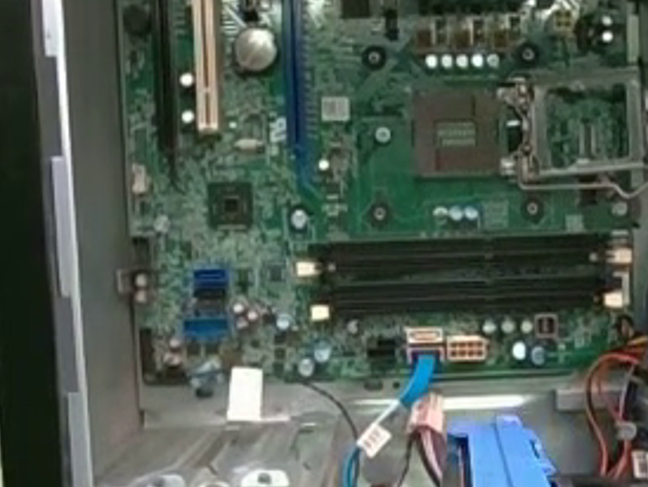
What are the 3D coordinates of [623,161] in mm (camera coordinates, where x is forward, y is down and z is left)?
(428, -38, -140)

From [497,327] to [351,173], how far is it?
10.3 centimetres

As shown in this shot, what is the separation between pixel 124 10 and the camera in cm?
46.2

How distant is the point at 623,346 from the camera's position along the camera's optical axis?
42.6cm

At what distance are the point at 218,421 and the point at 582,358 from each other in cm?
18.1

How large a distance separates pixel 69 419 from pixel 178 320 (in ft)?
0.495

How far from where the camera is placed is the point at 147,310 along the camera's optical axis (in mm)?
462

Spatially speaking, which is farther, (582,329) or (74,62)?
(582,329)

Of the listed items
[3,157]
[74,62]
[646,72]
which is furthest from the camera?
[646,72]

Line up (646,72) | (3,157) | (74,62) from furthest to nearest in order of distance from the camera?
(646,72) → (74,62) → (3,157)

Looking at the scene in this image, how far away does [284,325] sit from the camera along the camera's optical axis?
1.481 ft

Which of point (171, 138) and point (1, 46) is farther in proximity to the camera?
point (171, 138)

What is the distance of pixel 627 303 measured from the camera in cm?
44.8

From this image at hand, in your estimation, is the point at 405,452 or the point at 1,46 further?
the point at 405,452

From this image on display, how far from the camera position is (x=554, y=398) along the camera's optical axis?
0.459 metres

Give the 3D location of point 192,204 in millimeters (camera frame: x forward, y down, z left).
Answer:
(462, -18, 61)

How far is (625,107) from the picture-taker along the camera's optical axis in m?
0.446

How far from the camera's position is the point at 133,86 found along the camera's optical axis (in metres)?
0.465

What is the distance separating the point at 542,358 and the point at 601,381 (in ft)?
0.103

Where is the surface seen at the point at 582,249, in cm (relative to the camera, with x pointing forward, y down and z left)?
(44.5, 0.3, -12.6)

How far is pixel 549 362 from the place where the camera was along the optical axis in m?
0.451

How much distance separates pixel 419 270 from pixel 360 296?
3.1 centimetres

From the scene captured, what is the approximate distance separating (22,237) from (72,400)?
2.14 inches
